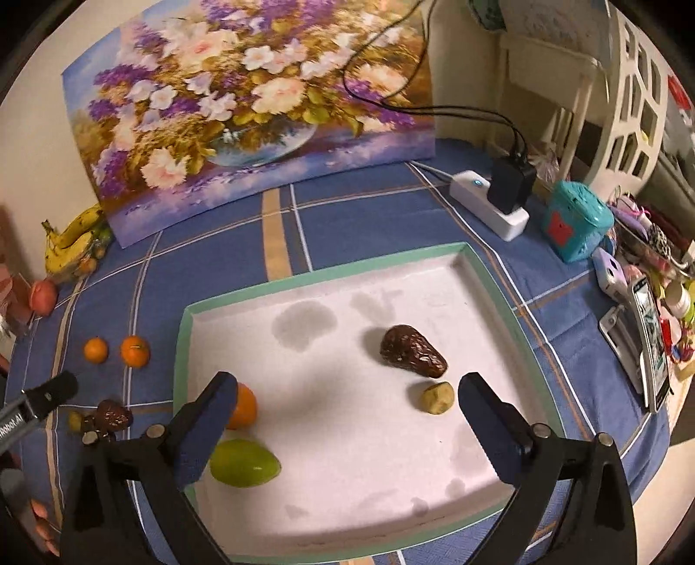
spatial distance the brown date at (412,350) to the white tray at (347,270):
9.6 cm
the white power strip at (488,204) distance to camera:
28.6 cm
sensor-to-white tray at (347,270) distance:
24.3 cm
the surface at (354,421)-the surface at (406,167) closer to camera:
the surface at (354,421)
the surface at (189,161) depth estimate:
30.7 cm
